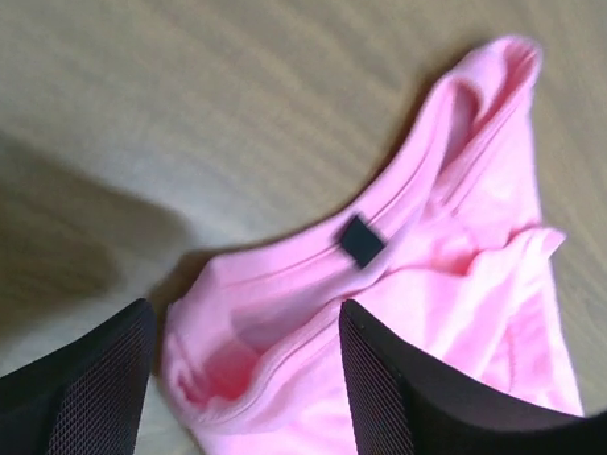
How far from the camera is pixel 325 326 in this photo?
7.64 inches

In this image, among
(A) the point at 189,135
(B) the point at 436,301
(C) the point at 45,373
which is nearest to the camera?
(C) the point at 45,373

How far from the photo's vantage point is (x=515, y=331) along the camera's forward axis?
32.4 cm

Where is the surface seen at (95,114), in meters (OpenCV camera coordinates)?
(-0.056, -0.031, 0.137)

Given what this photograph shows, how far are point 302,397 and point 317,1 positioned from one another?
5.45 inches

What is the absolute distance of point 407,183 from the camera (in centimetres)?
21.9

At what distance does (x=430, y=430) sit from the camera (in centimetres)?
6.8

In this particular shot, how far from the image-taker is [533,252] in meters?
0.303

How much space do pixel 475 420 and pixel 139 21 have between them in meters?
0.127

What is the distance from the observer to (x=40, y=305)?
0.140 meters

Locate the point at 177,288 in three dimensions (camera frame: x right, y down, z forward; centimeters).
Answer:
(-4.2, 2.0, 16.8)

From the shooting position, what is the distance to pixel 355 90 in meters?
0.197

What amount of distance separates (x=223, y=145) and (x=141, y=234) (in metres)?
0.038

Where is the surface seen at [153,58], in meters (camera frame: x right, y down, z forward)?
(-0.042, -0.047, 0.144)

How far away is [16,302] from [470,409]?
12.0 centimetres

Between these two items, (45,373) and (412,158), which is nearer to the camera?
(45,373)

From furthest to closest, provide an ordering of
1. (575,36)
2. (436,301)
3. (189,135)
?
(575,36) > (436,301) > (189,135)

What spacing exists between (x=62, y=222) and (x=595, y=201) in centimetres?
35.7

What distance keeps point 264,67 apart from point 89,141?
6.2 cm

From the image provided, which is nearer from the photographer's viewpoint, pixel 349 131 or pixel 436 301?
pixel 349 131

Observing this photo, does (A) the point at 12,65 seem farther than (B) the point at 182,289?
No

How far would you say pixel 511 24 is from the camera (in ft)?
0.825

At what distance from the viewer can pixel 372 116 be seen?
0.207 m
